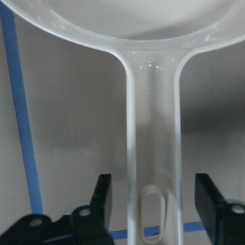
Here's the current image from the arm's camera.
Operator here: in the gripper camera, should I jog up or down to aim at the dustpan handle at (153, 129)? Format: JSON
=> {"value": "up"}
